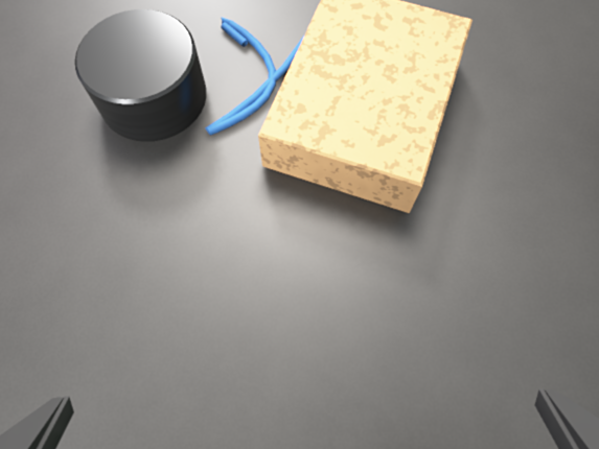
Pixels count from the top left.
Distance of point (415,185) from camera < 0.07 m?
no
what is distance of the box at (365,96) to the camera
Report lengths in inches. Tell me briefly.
Seen from the camera, the box at (365,96) lies at a depth of 6.6 in.
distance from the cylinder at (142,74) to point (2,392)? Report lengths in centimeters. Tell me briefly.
The cylinder at (142,74) and point (2,392) sit about 10.9 cm from each other.
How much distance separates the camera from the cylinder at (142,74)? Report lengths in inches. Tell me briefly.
The cylinder at (142,74) sits 6.6 in from the camera.
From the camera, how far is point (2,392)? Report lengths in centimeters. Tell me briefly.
The distance between the lens and point (2,392) is 15.1 cm.
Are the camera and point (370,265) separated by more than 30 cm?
no
